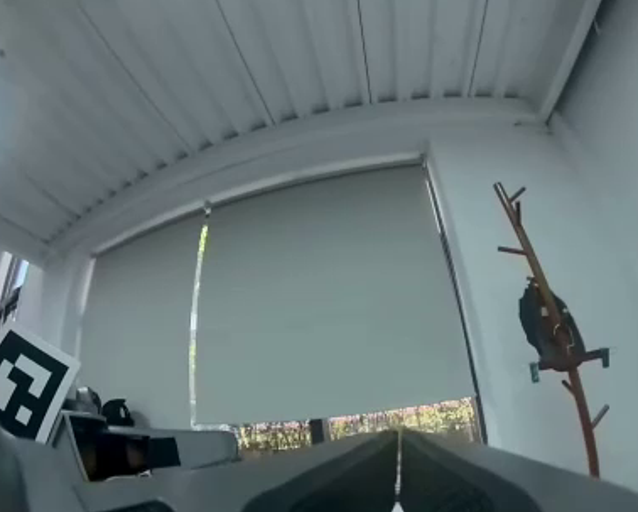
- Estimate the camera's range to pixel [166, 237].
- ~221.5 cm.
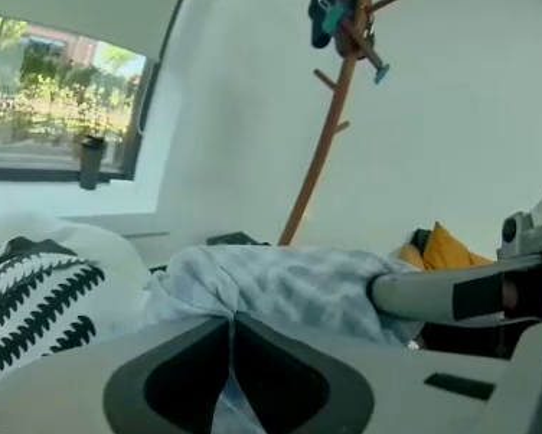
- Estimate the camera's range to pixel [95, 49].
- ~49.7 cm.
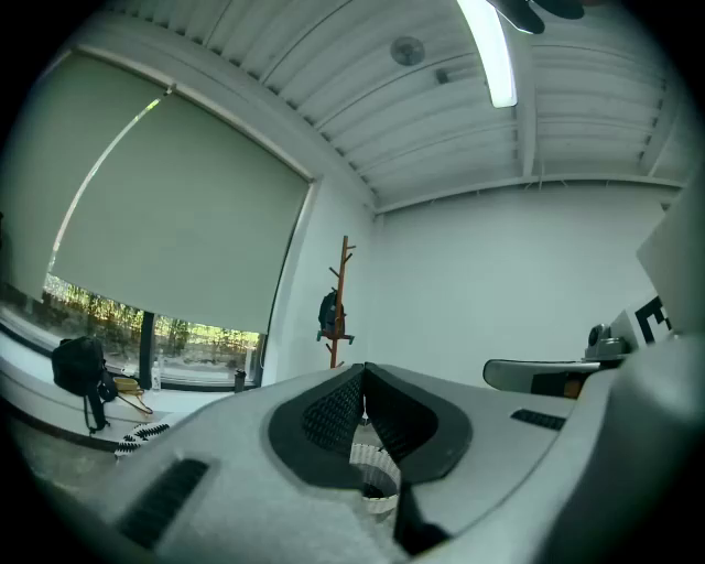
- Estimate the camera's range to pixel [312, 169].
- ~154.2 cm.
